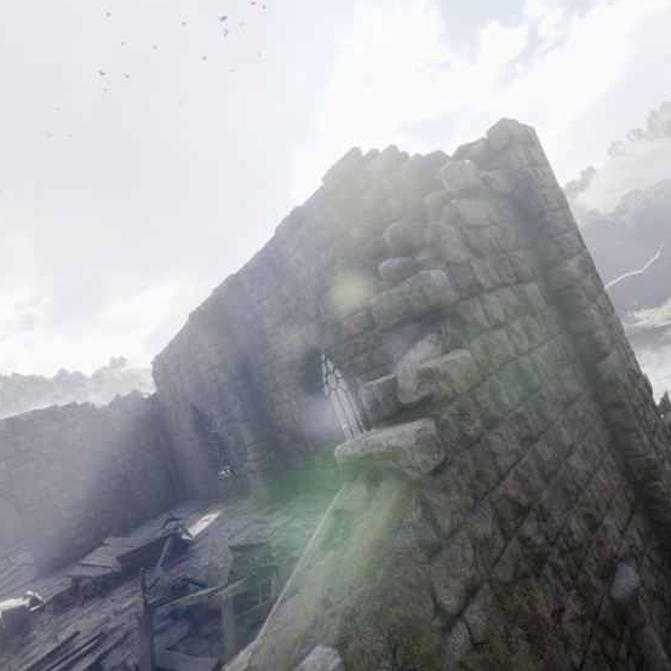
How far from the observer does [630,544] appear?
459 centimetres

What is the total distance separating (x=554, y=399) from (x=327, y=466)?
7.32 m

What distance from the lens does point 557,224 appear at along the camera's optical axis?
18.3 feet

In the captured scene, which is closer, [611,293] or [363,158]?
[363,158]

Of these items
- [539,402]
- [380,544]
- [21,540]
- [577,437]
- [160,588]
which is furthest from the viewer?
[21,540]

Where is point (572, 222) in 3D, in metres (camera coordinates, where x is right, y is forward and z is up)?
(3.76, 6.10, 1.80)

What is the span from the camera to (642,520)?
501 cm

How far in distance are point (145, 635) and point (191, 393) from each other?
11278 mm

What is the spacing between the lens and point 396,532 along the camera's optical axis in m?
2.54

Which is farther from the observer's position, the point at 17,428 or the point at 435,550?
the point at 17,428

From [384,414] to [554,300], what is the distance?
3.46m

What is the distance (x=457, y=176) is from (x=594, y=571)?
461cm

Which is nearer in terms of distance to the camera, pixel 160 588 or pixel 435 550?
pixel 435 550

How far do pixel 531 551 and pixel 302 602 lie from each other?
84.7 inches

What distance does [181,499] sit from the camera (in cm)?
1927

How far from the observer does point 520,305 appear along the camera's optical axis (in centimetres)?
472

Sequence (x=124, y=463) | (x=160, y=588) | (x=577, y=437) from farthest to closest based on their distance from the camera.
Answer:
(x=124, y=463)
(x=160, y=588)
(x=577, y=437)

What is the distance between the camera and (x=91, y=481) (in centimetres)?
1765

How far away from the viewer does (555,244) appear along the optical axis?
539cm

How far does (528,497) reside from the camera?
358cm

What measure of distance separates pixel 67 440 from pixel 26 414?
6.35 feet

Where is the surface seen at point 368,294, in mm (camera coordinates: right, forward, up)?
(720, 8264, 864)

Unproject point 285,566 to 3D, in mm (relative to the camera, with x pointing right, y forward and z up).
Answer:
(-956, 7363, -4425)
